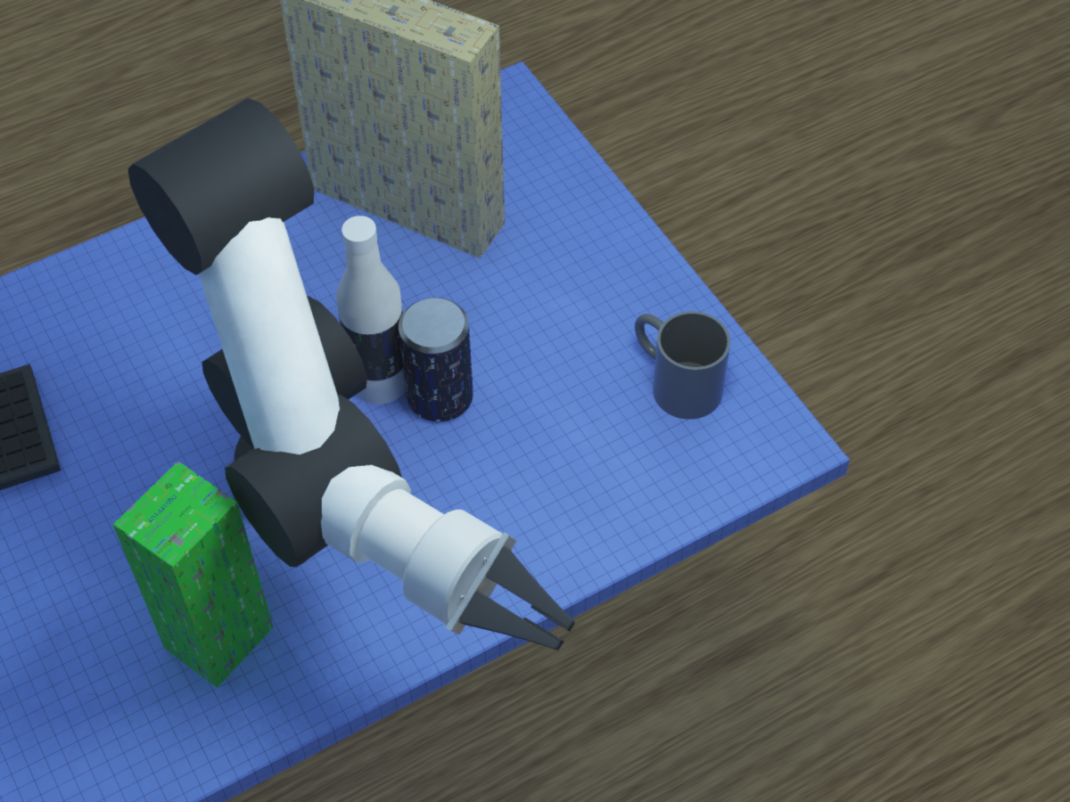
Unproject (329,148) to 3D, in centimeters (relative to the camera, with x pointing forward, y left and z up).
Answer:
(174.9, 21.4, 26.4)

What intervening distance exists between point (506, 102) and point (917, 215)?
4.054 feet

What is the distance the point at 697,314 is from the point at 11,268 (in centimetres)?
163.3

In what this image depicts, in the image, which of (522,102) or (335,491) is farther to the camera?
(522,102)

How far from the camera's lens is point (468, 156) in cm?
164.4

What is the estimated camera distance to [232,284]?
4.271ft

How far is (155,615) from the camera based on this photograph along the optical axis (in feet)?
4.742

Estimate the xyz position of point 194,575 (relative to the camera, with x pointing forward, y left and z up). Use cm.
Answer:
(134.5, 27.3, -14.0)

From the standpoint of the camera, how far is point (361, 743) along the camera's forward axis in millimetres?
2363

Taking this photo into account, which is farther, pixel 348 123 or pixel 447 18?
pixel 348 123

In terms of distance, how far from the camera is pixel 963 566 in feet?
8.270

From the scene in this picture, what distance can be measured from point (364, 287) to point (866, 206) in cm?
160.1

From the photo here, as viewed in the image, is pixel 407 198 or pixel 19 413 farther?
pixel 407 198

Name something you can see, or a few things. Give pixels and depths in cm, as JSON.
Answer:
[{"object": "bottle", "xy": [371, 312], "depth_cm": 154.5}]

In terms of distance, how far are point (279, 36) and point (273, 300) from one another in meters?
1.994

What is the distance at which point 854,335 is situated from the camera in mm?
2770

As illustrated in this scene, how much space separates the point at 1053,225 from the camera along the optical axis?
2.904 meters

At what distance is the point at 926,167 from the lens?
9.782 ft
